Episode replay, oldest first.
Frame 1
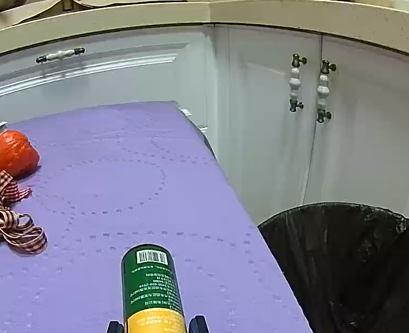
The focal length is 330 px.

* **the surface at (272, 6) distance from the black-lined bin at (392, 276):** 0.540 m
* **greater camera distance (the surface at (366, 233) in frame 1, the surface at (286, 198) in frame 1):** The surface at (286, 198) in frame 1
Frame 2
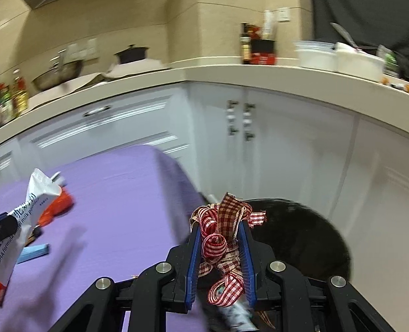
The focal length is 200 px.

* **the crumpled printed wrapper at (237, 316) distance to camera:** 0.285 m
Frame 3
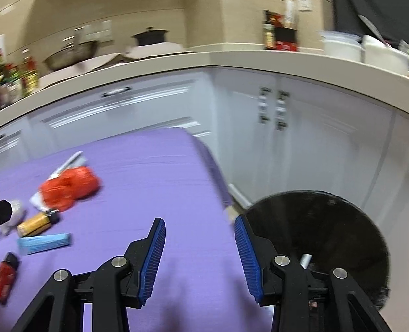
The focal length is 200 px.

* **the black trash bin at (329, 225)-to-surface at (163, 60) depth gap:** 0.382 m
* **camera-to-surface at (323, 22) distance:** 0.719 m
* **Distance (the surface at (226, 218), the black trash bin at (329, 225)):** 0.258 m
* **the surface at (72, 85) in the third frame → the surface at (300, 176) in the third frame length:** 0.851 m
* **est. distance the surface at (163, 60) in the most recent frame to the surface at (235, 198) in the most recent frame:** 0.720 m
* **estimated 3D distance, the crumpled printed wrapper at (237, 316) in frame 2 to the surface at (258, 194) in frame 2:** 0.444 m
